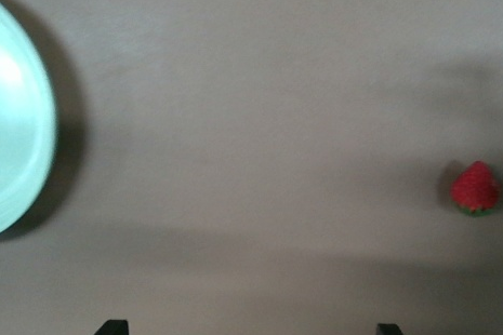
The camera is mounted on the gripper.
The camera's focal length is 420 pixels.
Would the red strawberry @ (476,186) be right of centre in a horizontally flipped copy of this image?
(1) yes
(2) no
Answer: 2
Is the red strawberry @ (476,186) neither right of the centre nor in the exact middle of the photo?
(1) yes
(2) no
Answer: 2
